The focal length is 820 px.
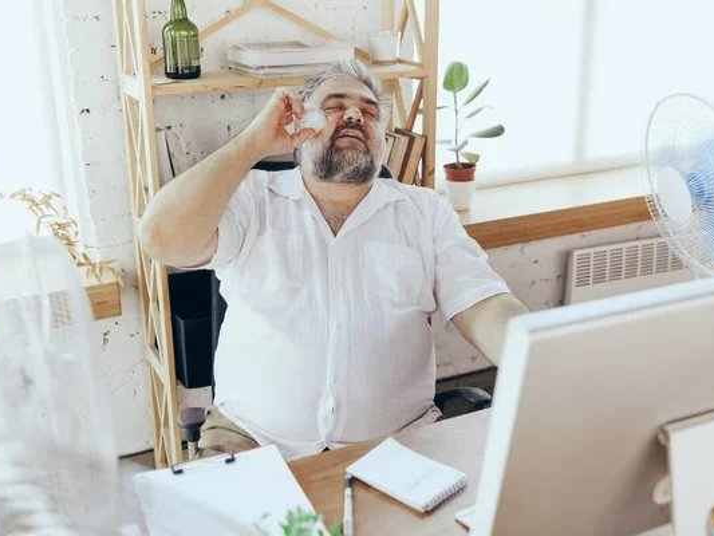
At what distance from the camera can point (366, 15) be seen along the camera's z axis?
2528mm

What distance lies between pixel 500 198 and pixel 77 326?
2.34 meters

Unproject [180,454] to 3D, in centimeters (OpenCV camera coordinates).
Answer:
(-51, 54, 233)

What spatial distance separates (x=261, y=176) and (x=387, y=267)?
1.27 ft

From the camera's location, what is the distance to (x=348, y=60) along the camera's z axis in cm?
207

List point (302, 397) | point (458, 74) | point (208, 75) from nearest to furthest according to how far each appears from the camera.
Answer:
point (302, 397) < point (208, 75) < point (458, 74)

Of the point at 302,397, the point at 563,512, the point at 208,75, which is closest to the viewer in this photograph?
the point at 563,512

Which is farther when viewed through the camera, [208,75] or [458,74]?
[458,74]

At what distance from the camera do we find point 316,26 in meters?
2.44

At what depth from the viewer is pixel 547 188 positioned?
3.08m

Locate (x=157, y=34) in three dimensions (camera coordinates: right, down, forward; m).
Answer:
(-0.55, -0.64, 2.24)

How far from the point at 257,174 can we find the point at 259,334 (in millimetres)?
412

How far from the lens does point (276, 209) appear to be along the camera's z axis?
1947 mm

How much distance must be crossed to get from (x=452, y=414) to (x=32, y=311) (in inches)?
61.7

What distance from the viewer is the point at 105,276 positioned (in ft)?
7.50

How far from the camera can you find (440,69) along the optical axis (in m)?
2.85

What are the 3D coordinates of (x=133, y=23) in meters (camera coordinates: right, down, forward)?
(-0.57, -0.62, 2.05)

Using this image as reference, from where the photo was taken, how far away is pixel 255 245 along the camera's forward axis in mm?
1902

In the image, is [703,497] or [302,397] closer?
[703,497]

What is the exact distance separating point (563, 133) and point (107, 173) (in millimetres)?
1766

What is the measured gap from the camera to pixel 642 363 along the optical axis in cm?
81

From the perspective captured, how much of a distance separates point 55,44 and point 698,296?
1.94 m

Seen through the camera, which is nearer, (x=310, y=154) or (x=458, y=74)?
(x=310, y=154)
